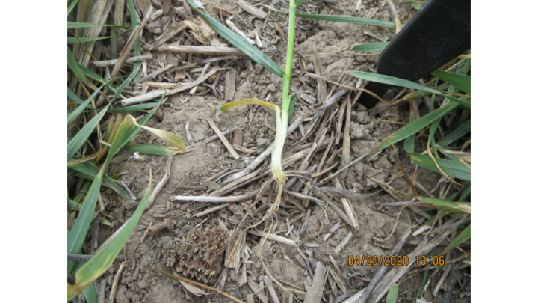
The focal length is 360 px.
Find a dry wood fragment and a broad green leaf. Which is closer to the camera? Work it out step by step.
Dry wood fragment: at (168, 92), depth ≈ 30.9 cm
Broad green leaf: at (107, 252), depth ≈ 23.1 cm
Depths: 23.1 < 30.9
Closer: broad green leaf
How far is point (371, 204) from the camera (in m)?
0.292
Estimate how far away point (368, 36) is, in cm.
32.6
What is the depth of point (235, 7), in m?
0.330
